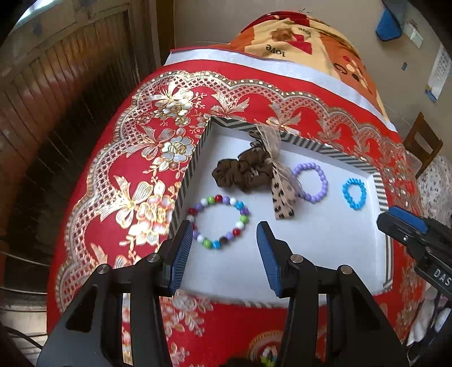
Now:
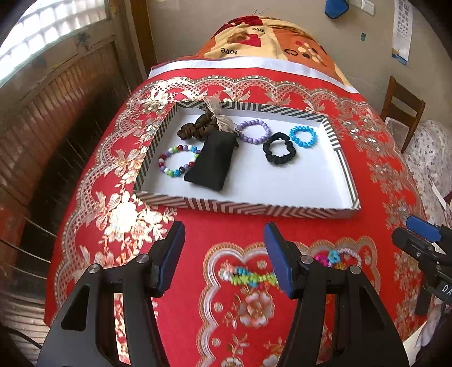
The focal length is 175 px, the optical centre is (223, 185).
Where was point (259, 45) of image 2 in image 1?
[310, 52]
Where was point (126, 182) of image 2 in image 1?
[136, 241]
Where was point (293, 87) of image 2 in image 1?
[345, 117]
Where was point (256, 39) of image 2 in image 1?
[305, 44]
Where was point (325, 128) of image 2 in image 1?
[376, 184]
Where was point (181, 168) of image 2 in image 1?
[222, 239]
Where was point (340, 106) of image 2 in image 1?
[382, 148]
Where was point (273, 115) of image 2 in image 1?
[330, 159]
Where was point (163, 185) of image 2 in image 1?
[195, 260]
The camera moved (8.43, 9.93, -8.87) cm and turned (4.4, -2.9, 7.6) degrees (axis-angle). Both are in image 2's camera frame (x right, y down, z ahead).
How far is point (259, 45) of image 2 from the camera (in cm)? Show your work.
Same point in image 1: (310, 52)
Lens distortion: too large to triangulate
Depth ≈ 42.7 cm
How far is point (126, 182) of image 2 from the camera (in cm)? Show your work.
Same point in image 1: (136, 241)
Lens distortion: too large to triangulate
Depth ≈ 27.0 cm
